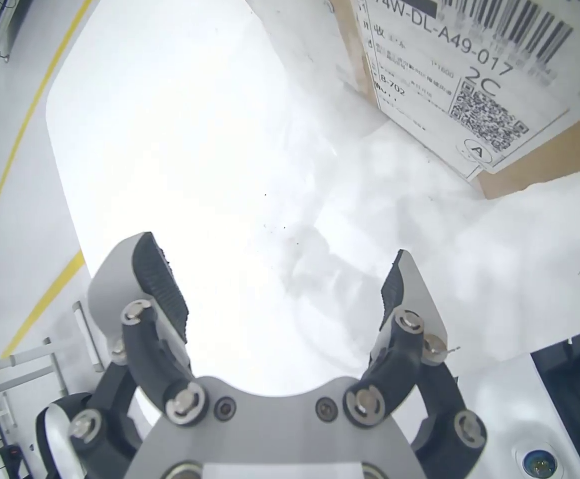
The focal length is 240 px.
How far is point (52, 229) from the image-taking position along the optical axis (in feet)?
5.100

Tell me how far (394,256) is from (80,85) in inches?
18.99

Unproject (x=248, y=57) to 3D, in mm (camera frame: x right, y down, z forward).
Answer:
(-37, -164, 209)

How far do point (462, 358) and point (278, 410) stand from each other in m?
0.160

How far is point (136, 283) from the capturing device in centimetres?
8.0

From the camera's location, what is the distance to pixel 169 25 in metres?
0.246

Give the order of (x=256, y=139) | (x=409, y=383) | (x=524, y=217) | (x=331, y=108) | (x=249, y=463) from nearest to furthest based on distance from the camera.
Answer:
(x=249, y=463) → (x=409, y=383) → (x=524, y=217) → (x=331, y=108) → (x=256, y=139)

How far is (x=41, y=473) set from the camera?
6.462 feet

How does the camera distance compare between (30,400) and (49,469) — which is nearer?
(49,469)

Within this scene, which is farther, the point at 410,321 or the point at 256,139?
the point at 256,139

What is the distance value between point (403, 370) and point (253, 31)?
27.2cm

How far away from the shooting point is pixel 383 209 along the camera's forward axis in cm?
17.2

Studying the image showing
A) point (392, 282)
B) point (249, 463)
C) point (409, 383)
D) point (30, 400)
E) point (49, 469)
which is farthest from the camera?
point (30, 400)

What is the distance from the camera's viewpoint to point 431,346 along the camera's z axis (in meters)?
0.085

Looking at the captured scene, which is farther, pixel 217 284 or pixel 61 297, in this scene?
pixel 61 297

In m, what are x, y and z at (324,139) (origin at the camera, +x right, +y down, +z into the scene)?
(0.027, -0.078, 0.186)

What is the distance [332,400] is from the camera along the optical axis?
6.1 cm

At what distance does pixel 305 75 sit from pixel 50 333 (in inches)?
99.19

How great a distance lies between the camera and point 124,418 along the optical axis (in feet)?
0.222

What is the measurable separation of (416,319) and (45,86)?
2670mm

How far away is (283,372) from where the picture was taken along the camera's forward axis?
0.692 ft

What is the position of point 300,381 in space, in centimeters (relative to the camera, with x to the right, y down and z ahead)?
(0.9, 12.3, 20.5)

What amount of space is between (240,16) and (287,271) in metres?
0.239
